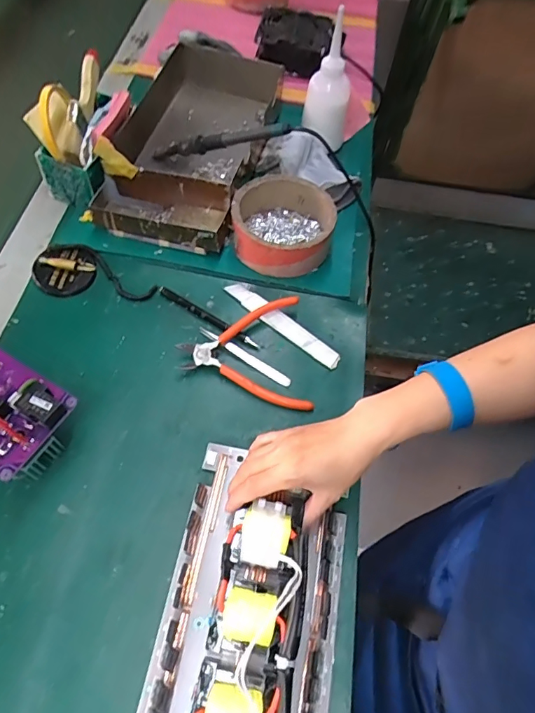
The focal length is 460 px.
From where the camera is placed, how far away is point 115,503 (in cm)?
41.7

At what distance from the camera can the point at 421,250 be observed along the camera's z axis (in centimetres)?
138.0

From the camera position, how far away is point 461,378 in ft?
1.213

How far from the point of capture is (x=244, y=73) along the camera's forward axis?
2.261 ft

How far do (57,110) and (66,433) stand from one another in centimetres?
38.6

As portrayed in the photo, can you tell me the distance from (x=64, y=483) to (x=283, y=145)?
1.608 feet

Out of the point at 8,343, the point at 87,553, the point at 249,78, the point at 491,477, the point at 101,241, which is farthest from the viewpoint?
the point at 491,477

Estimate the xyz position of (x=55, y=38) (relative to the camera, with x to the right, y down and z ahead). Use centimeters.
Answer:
(-35.4, -53.0, 76.3)

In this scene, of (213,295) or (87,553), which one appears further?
(213,295)

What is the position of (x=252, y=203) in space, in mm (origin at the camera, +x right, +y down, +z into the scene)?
(-20, -205, 611)

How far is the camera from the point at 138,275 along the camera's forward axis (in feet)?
1.767

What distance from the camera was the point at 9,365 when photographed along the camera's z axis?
16.01 inches

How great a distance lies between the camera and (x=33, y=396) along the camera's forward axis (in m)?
0.375

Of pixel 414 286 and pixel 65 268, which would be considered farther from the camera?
pixel 414 286

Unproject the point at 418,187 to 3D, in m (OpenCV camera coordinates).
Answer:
(0.456, -0.511, 1.382)

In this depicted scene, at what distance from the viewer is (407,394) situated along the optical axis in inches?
14.74

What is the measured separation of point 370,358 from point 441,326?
0.699 ft

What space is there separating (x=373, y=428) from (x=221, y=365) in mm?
182

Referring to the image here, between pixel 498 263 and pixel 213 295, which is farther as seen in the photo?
pixel 498 263

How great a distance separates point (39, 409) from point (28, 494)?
0.320 feet

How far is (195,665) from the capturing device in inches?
14.10

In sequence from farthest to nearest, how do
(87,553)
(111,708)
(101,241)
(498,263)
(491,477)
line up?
1. (498,263)
2. (491,477)
3. (101,241)
4. (87,553)
5. (111,708)

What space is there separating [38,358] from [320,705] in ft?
1.347
